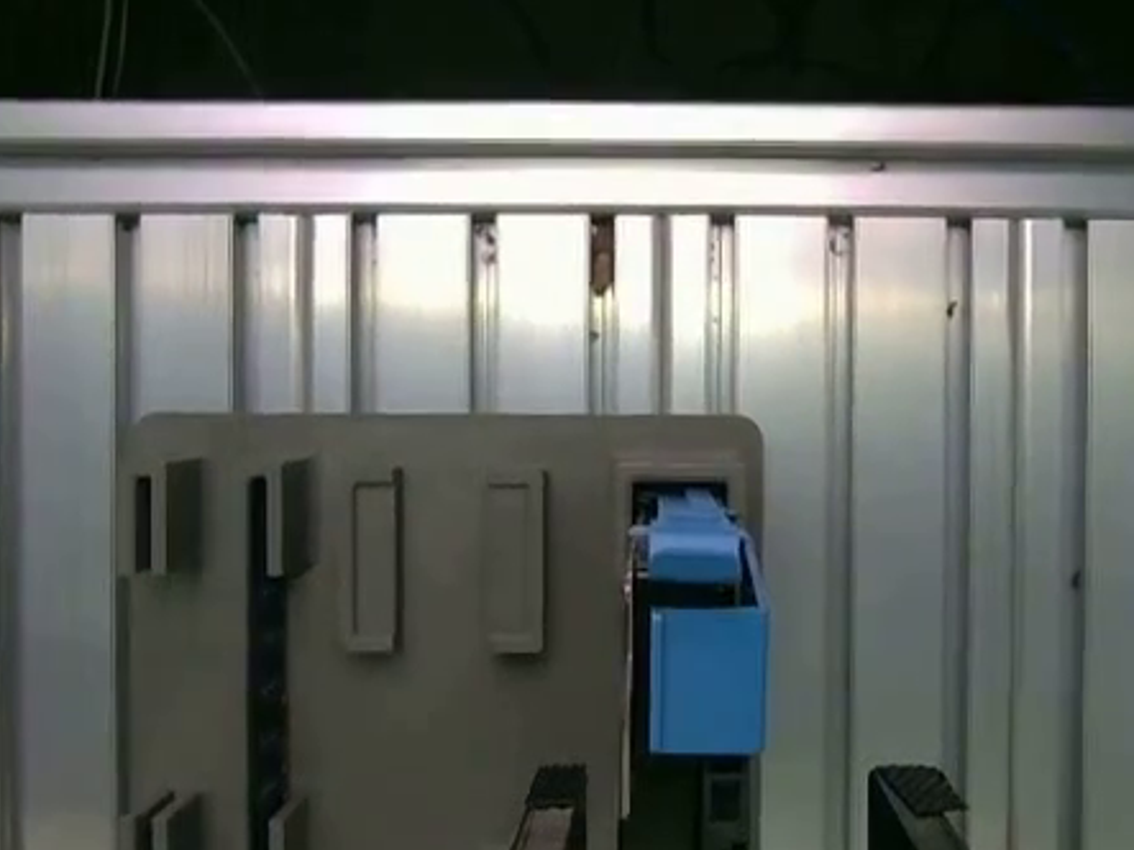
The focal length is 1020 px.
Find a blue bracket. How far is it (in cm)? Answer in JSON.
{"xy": [710, 641], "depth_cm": 18.1}
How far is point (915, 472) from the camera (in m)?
0.344
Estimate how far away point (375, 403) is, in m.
0.342
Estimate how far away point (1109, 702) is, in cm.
34.4
